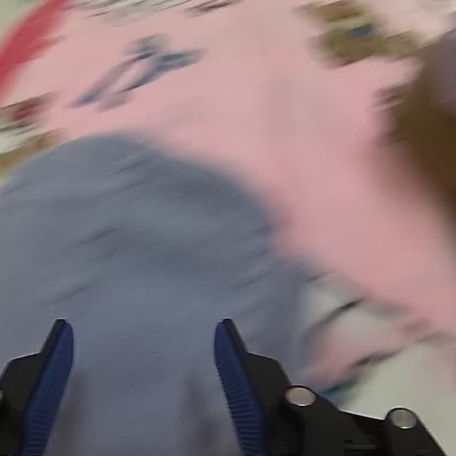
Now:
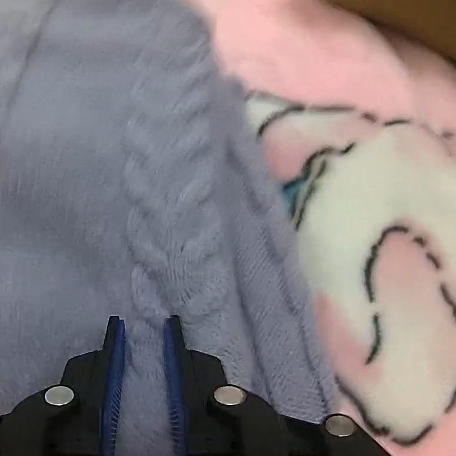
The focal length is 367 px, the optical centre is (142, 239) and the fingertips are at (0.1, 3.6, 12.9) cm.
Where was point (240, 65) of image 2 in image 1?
[308, 236]
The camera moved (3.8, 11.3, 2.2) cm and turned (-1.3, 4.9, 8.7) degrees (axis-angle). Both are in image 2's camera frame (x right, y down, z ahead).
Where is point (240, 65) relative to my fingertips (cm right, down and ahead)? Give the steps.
Match in image 1: (308, 236)
Lens distortion: too large to triangulate
Depth by eye: about 27.0 cm
Right of the camera: about 8.0 cm
Down from the camera: about -14.4 cm
From the fingertips = (right, down, depth) - fingertips = (8.0, -14.4, 27.0) - (0.1, 3.6, 12.9) = (7.9, -18.0, 14.1) cm
Between the fingers? no
